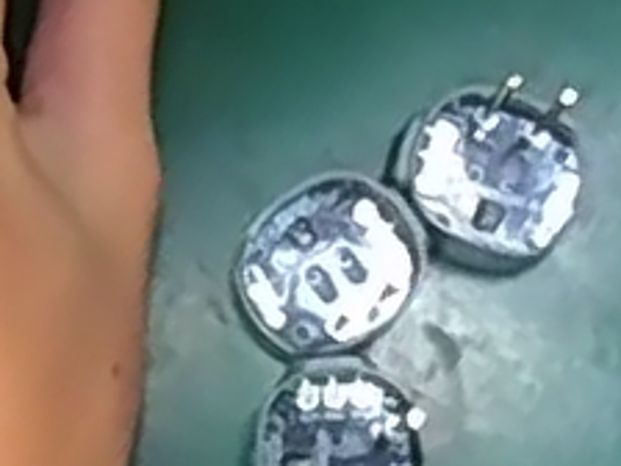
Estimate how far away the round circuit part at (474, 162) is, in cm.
25.9
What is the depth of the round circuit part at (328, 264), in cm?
25.4
